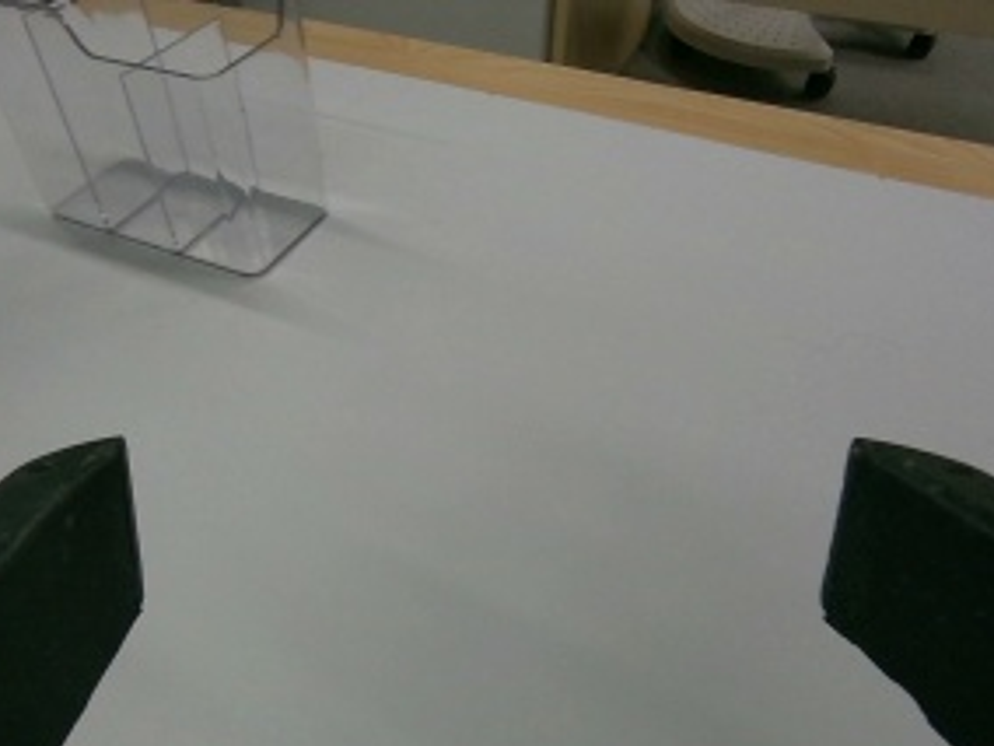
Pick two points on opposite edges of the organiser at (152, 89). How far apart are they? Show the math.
Physical size ~ 13.1 cm
Edges: (15, 136), (313, 136)
Apparent size = 313 - 15 = 298 px
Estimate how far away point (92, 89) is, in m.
0.28
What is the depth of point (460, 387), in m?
0.27
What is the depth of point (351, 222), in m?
0.34
